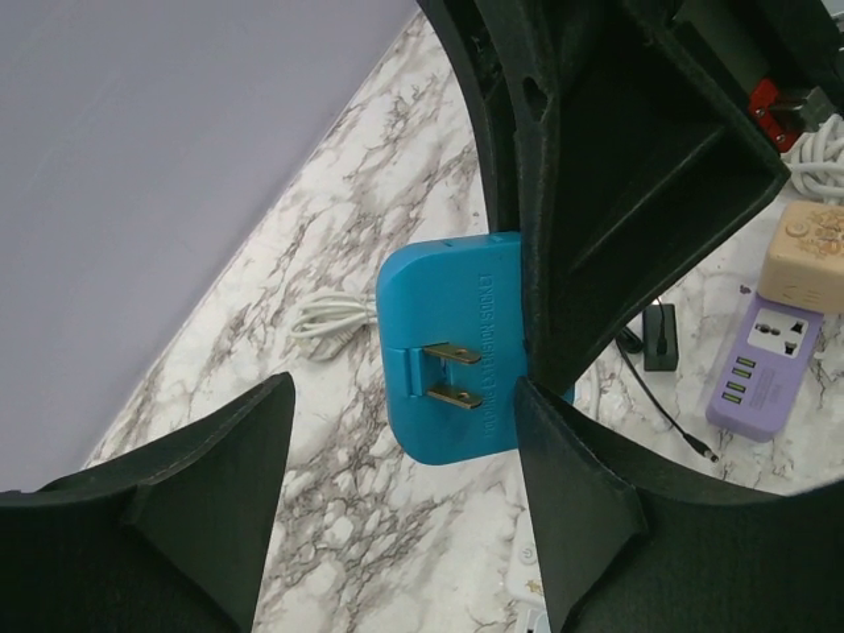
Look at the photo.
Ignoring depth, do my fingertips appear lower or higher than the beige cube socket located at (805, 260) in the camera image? lower
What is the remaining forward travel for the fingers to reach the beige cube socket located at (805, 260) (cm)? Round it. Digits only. 18
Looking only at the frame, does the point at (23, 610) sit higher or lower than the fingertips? lower
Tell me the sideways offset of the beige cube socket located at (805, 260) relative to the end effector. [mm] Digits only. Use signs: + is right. 268
